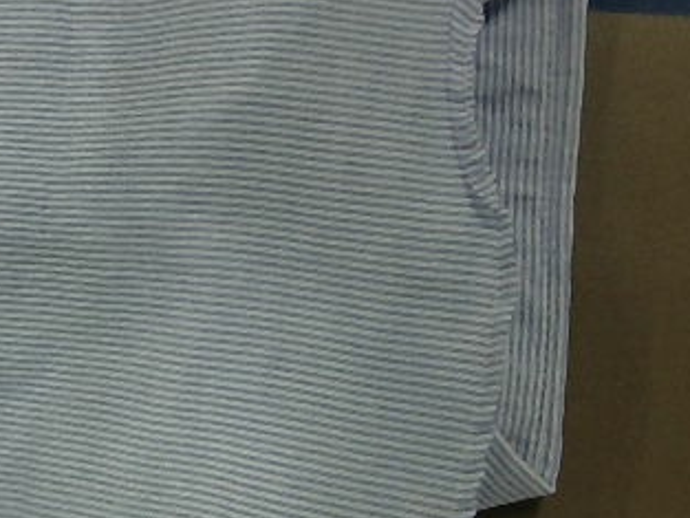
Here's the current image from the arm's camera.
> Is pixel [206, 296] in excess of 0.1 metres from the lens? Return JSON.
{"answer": true}
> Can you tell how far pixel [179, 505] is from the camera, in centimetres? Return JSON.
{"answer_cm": 29.0}
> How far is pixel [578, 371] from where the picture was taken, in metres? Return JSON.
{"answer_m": 0.297}
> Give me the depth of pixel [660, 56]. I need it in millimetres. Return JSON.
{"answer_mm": 304}
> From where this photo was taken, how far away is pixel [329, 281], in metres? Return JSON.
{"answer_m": 0.288}
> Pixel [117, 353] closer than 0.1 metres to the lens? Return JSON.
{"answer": false}
